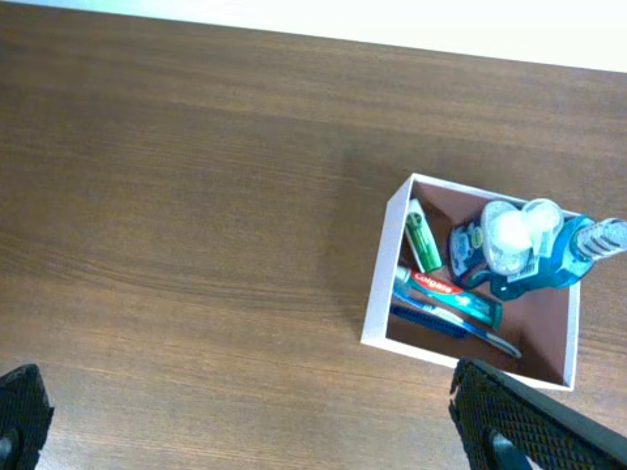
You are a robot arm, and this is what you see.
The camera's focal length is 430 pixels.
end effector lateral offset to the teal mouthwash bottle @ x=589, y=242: 298 millimeters right.
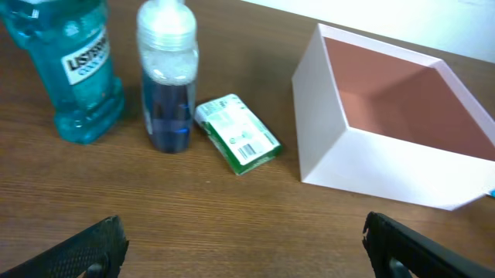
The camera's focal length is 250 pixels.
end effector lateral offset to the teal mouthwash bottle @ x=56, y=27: 123 millimeters left.
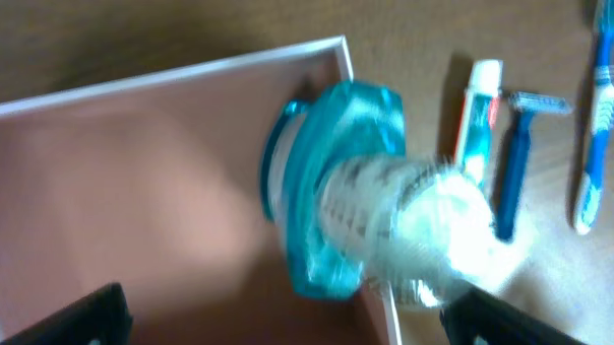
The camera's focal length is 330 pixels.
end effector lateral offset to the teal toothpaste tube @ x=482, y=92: 138 millimeters right.
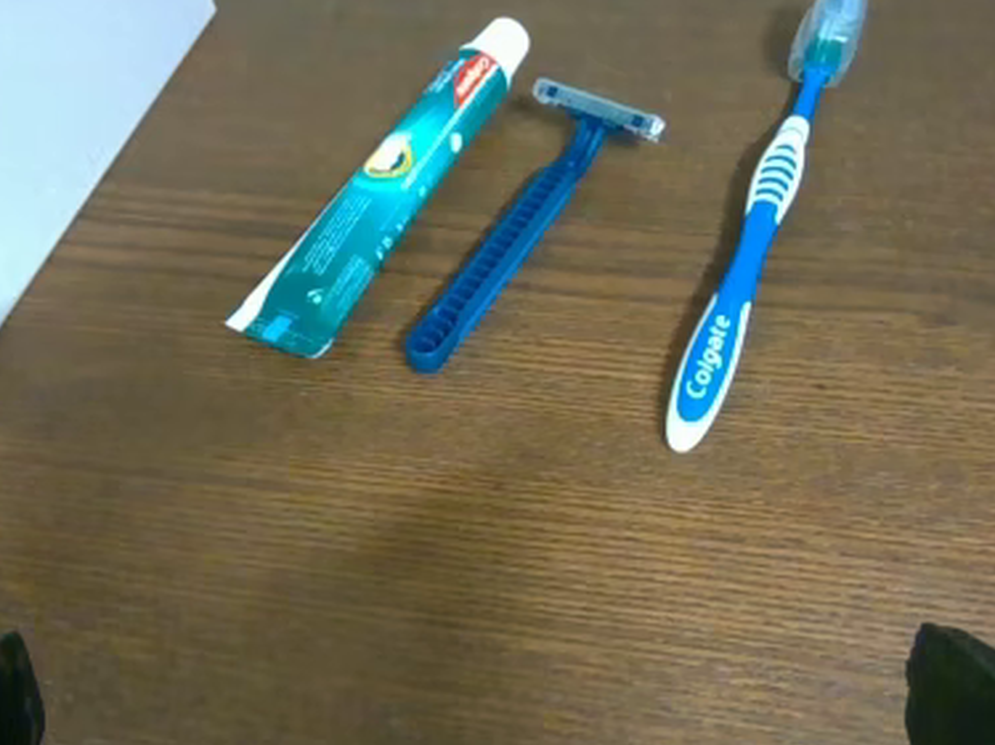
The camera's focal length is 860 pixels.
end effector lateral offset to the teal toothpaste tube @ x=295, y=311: 45 millimeters left.
